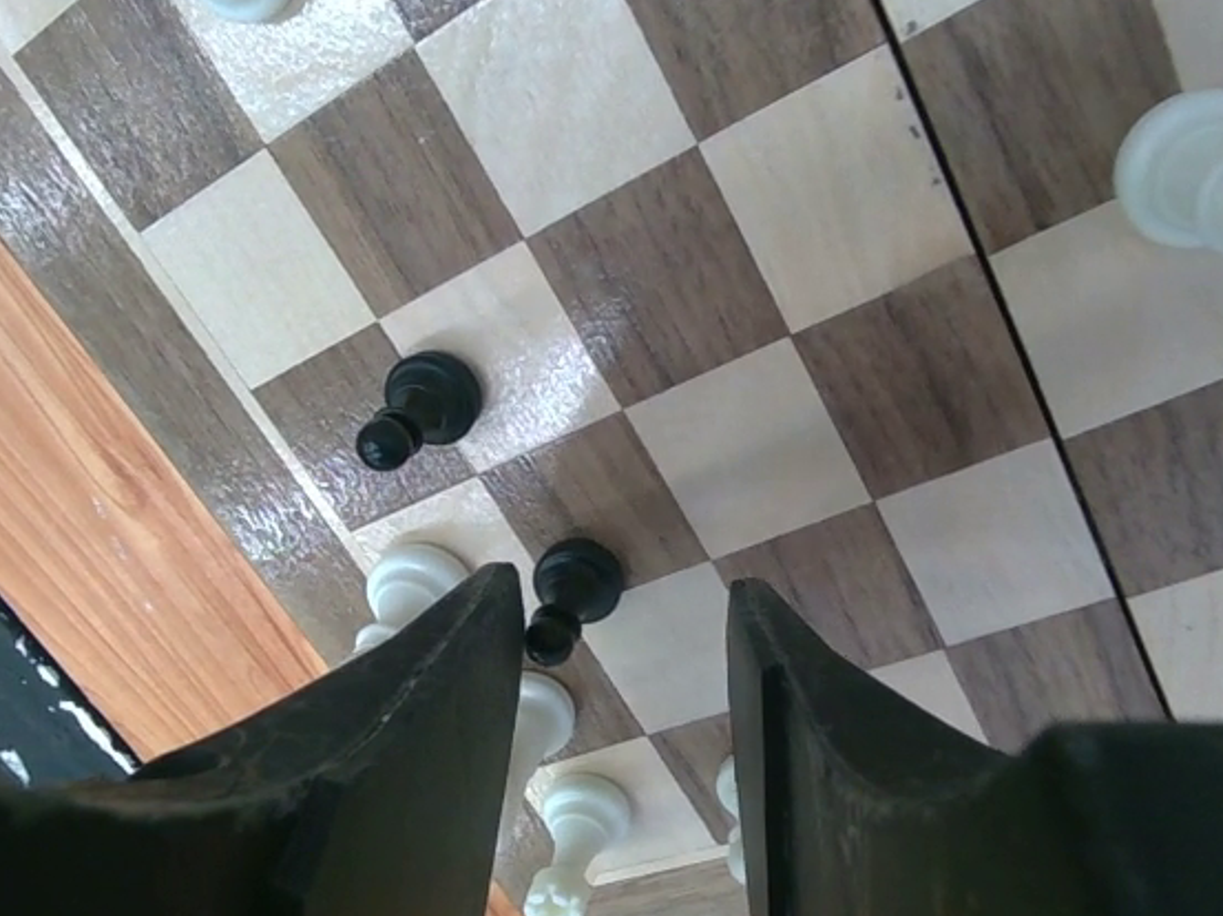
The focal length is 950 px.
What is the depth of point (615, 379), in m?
0.15
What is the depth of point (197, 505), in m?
0.21
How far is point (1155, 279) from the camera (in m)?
0.13
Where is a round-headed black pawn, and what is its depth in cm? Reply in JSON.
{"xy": [580, 569], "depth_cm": 16.3}
